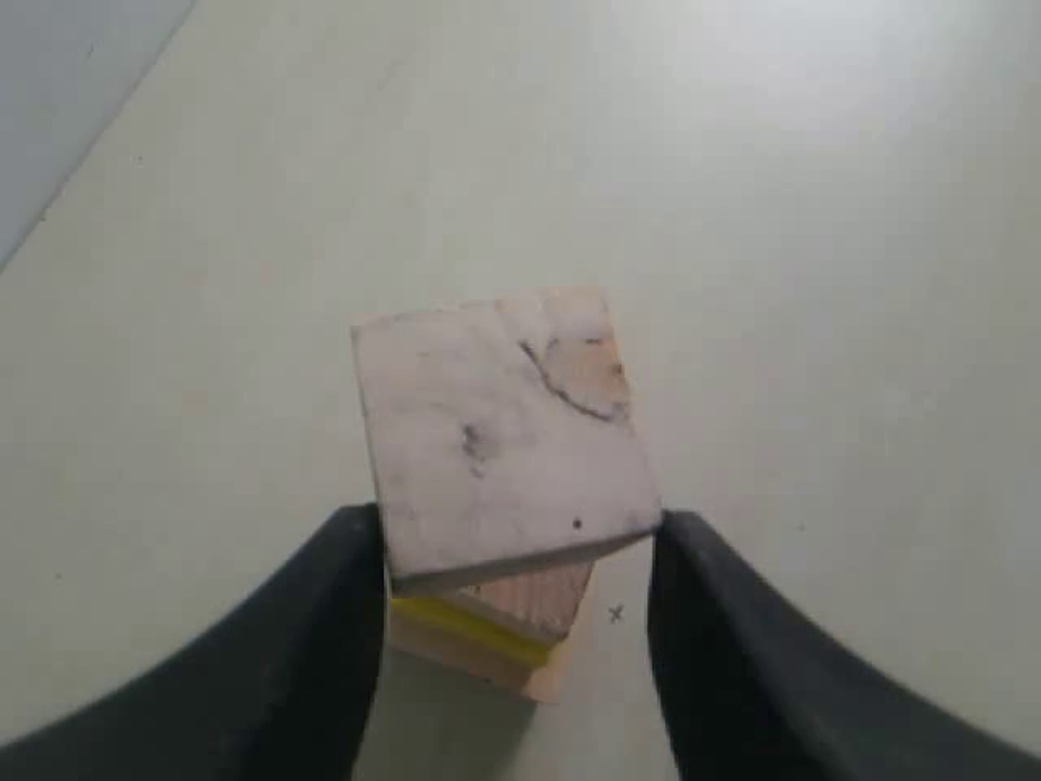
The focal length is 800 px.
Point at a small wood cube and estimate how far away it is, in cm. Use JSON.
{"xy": [511, 467], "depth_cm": 11.1}
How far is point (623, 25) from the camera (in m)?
0.526
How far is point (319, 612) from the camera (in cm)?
8.7
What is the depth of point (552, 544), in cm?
10.5
